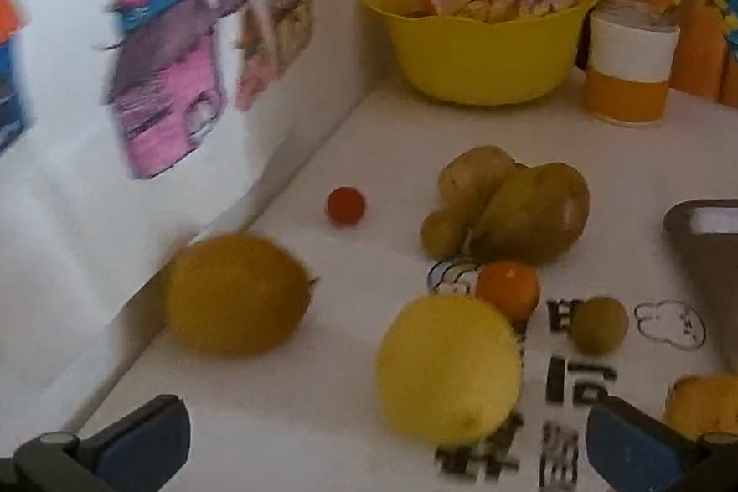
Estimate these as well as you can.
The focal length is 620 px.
### Compared with the bigger brownish fruit at (534, 219), is the round yellow fruit at (450, 366) down or up in the picture?
down

### To reach where the round yellow fruit at (450, 366) sits, must the bigger brownish fruit at (534, 219) move closer to the camera or farther from the camera?
closer

### To get the bigger brownish fruit at (534, 219) to the horizontal middle of the wrist-camera image, which way does it need to be moved sideways?
left

### The gripper's maximum opening is 27 mm. Is the round yellow fruit at (450, 366) narrow enough to go between the fingers? Reply YES or NO.
NO

